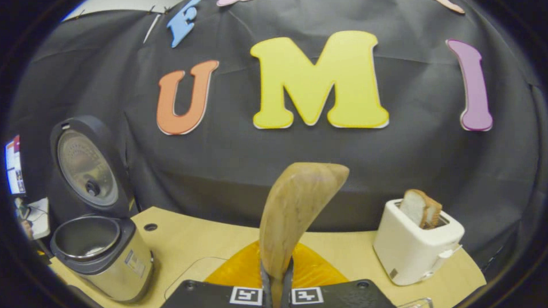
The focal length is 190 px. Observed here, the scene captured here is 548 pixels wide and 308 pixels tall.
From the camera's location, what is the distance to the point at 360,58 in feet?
1.237

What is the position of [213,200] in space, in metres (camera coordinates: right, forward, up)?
(-0.207, 0.603, -0.175)

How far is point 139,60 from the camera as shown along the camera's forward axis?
0.704m

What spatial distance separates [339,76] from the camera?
0.407m

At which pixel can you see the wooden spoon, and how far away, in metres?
[298,210], 0.086 metres

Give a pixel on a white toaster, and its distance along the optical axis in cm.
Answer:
(416, 245), 21.0 cm

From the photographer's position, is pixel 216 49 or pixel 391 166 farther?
pixel 216 49

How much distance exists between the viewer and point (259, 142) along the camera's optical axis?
0.510 m

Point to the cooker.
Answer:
(101, 253)

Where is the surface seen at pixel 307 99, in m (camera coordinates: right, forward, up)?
(0.083, 0.448, 0.156)

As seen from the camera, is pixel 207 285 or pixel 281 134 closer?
pixel 207 285

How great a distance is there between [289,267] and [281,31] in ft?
2.023

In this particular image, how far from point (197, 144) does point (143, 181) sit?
0.490 m

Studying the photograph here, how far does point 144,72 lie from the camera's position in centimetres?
69.8

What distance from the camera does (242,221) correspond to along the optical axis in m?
0.585

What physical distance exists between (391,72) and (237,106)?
17.12 inches

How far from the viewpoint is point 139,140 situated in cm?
71.5

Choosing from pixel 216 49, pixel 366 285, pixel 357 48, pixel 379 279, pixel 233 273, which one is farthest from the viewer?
pixel 216 49

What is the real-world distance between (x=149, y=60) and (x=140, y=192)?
792 mm

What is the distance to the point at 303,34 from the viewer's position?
16.95 inches
